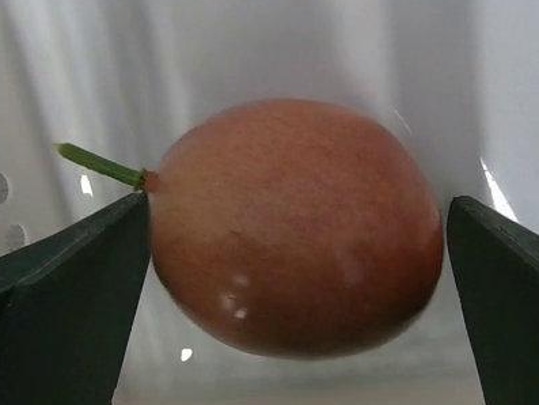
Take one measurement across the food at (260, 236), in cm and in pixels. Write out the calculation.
Physical span: about 6.7 cm
Edges: (154, 261), (433, 197)
Span in the image = sqrt((433 - 154)^2 + (261 - 197)^2) = 286 px
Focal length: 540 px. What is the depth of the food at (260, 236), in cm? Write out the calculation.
Distance from the camera = focal length * physical span / span in the image = 540 * 6.7 / 286 = 12.7 cm
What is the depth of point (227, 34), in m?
0.142
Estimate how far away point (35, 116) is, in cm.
15.0
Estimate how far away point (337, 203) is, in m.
0.116
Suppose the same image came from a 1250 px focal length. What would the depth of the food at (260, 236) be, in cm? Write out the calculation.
Distance from the camera = focal length * physical span / span in the image = 1250 * 6.7 / 286 = 29.3 cm
